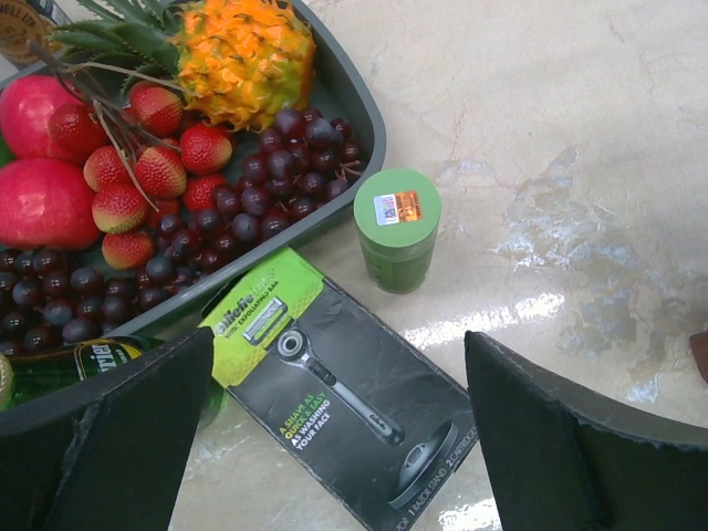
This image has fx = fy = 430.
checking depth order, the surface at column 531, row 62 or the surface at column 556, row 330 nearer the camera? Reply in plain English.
Comparing the surface at column 531, row 62 with the surface at column 556, row 330, the nearer to the camera is the surface at column 556, row 330.
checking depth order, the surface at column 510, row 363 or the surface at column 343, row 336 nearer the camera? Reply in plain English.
Comparing the surface at column 510, row 363 with the surface at column 343, row 336, the nearer to the camera is the surface at column 510, row 363.
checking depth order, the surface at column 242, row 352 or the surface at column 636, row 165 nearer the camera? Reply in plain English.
Comparing the surface at column 242, row 352 with the surface at column 636, row 165, the nearer to the camera is the surface at column 242, row 352.
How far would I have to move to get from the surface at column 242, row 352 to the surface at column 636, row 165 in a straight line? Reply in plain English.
A straight line from the surface at column 242, row 352 to the surface at column 636, row 165 would be 339 mm long.
